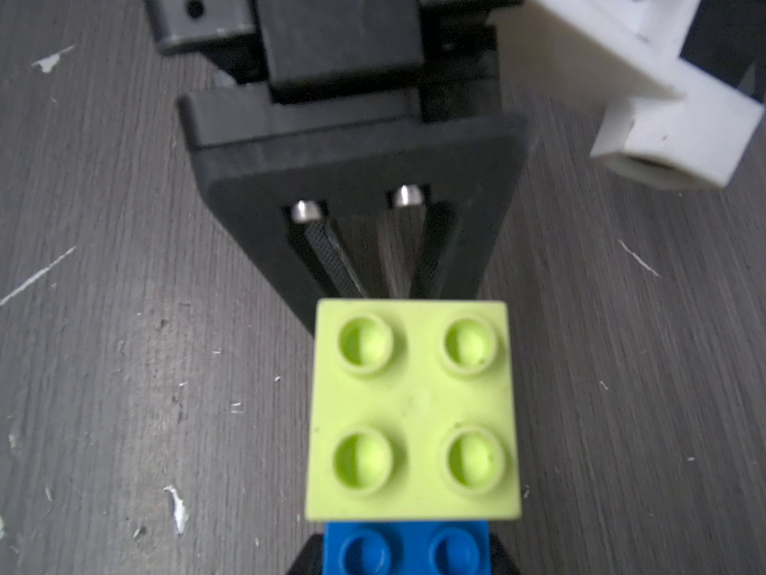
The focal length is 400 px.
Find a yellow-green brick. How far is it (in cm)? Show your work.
Pixel: (412, 401)
Edges: (312, 410), (513, 410)
Span in the image = 513 - 312 = 201 px
Physical span ~ 3.4 cm
Depth = focal length * physical span / span in the image = 400 * 3.4 / 201 = 6.8 cm
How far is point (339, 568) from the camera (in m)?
0.070
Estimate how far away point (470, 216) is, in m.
0.089
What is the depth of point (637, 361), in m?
0.174
